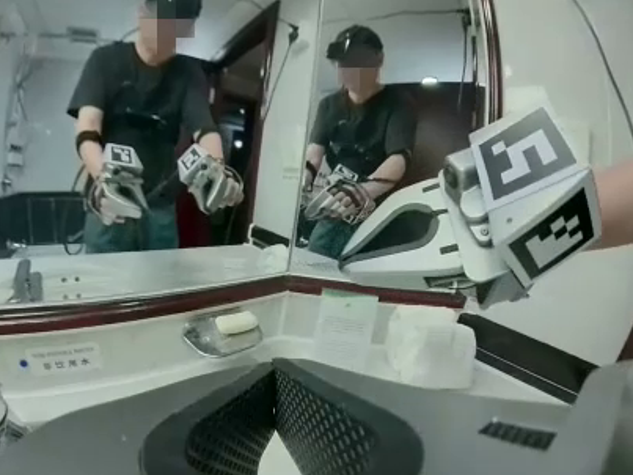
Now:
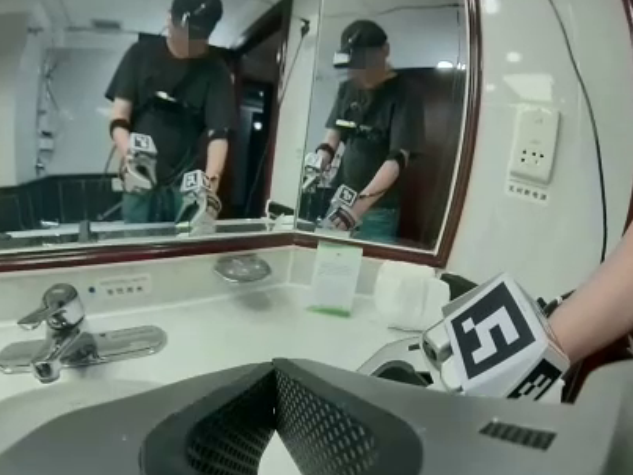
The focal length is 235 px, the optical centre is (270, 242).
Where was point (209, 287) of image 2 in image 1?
[181, 352]
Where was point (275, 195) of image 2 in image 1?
[260, 219]
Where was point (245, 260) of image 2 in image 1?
[229, 315]
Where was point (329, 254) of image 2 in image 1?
[336, 305]
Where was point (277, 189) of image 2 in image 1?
[262, 212]
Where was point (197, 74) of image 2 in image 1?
[171, 81]
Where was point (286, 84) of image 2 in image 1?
[271, 97]
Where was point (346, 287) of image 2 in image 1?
[358, 346]
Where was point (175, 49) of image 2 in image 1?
[145, 52]
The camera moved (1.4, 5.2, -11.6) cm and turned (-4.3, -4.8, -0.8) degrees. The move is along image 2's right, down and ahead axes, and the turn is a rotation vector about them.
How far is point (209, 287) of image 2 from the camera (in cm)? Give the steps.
Same point in image 1: (181, 352)
Lens distortion: too large to triangulate
Depth by eye ≈ 47.0 cm
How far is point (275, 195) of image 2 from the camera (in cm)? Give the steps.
Same point in image 1: (260, 219)
Lens distortion: small
Without the rotation = (260, 219) rotated by (4.3, 4.8, 0.8) degrees = (280, 201)
Shift in y = 201 − 195 = 6 px, too small to triangulate
Depth by eye ≈ 113.7 cm
